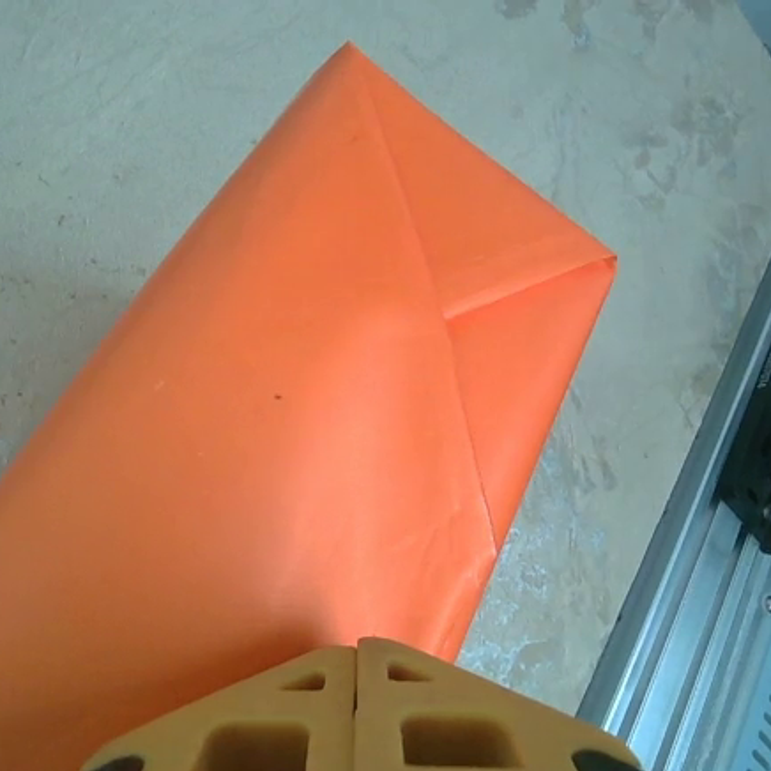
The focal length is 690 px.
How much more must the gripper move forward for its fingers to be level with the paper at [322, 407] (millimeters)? 20
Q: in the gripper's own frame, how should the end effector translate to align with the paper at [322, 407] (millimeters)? left by 5, up by 30
